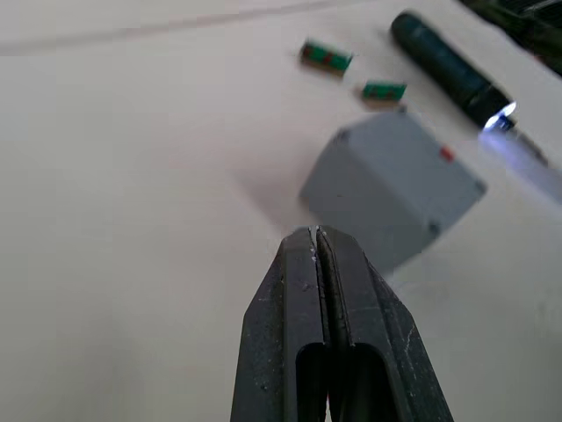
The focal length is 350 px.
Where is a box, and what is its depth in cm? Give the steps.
Pixel: (392, 185)
Opposite edges: (333, 137), (438, 236)
Span in the image = sqrt((438 - 333)^2 + (236 - 137)^2) = 144 px
True span: about 7.3 cm
Distance from the camera = focal length * true span / span in the image = 350 * 7.3 / 144 = 17.7 cm
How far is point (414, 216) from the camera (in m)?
0.171
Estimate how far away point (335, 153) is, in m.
0.189
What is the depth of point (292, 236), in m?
0.085
